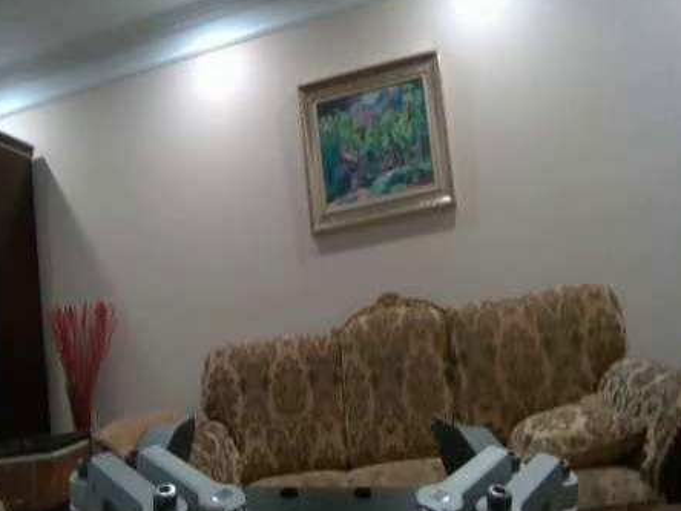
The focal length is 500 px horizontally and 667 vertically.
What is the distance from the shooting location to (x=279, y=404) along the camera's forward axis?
2494mm

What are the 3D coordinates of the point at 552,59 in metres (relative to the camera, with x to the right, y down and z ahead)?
(1.124, -0.787, 2.802)

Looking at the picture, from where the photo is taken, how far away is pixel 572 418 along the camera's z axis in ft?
6.531

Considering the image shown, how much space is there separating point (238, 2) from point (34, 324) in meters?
1.978

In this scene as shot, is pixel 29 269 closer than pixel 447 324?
No

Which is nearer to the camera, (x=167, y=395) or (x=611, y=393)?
(x=611, y=393)

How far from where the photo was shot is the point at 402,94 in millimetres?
2855

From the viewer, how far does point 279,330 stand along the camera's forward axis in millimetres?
2858

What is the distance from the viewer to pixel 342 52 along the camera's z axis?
2937 mm

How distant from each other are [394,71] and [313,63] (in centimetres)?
47.7

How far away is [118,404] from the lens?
9.619 feet

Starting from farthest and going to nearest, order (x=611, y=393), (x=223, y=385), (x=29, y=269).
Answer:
(x=29, y=269) > (x=223, y=385) > (x=611, y=393)

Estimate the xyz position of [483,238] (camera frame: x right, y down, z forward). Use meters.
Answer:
(0.761, -0.067, 2.779)

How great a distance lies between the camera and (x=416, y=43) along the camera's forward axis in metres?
2.892

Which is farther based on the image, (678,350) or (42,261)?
(42,261)

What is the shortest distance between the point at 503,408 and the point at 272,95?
5.911ft

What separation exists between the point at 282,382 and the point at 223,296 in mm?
638

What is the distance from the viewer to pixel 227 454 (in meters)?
2.356

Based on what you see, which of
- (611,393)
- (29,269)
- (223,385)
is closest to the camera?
(611,393)

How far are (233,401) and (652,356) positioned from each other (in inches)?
82.83

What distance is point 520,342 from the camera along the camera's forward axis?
2.386 m

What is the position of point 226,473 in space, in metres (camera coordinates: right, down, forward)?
(-0.540, 0.767, 2.278)

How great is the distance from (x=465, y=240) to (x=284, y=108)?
3.871ft
